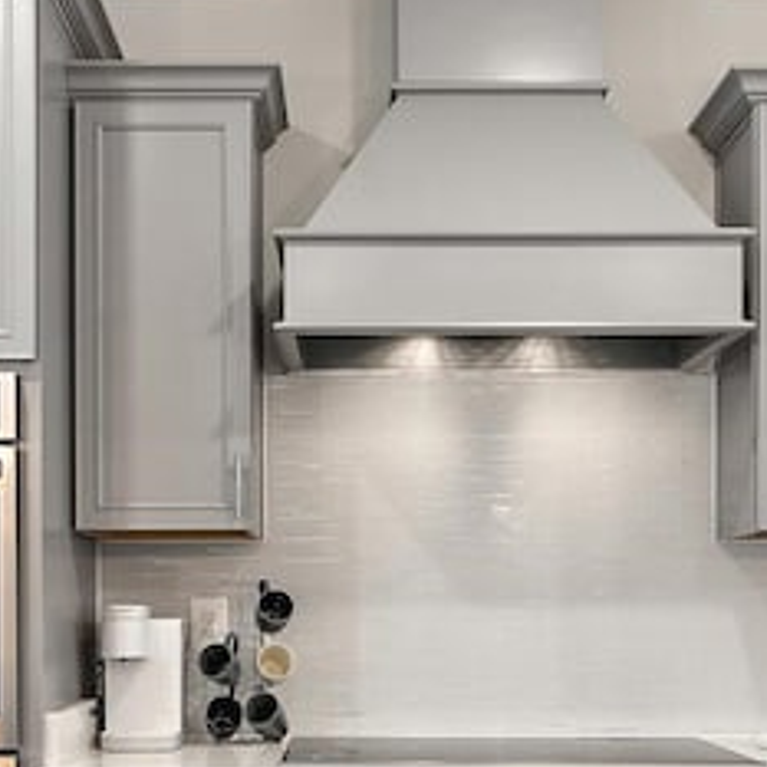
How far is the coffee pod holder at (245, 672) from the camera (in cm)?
348.6
